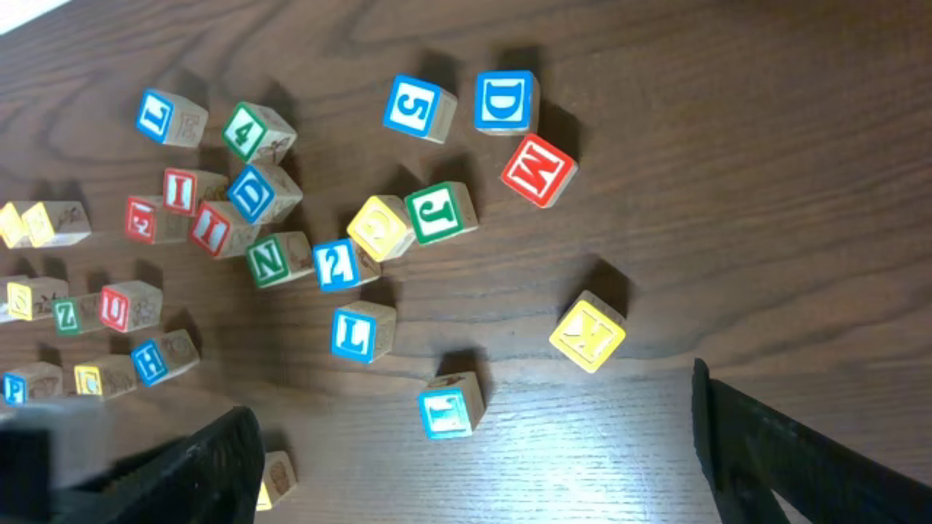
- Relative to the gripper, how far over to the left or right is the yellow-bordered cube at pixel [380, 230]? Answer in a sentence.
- Laterally, the yellow-bordered cube at pixel [380, 230] lies away from the gripper tips by 5.0 centimetres to the left.
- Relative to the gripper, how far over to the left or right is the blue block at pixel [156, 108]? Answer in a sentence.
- Laterally, the blue block at pixel [156, 108] lies away from the gripper tips by 21.9 centimetres to the left.
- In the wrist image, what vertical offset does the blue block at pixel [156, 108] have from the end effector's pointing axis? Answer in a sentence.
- On the wrist cam picture, the blue block at pixel [156, 108] is away from where the fingers aim, vertically, by 3.1 centimetres up.
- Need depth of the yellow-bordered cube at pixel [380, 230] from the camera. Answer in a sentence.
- The yellow-bordered cube at pixel [380, 230] is at a depth of 28.6 centimetres.
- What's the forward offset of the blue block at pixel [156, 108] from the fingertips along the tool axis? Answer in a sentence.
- Along the tool axis, the blue block at pixel [156, 108] sits beyond the tool tip by 27.4 centimetres.
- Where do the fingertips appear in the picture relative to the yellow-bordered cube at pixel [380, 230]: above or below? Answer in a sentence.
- In the picture, the fingertips are below the yellow-bordered cube at pixel [380, 230].
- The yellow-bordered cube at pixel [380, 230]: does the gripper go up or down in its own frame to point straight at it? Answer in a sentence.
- In the end effector's frame, pointing straight at the yellow-bordered cube at pixel [380, 230] requires the gripper to move down.
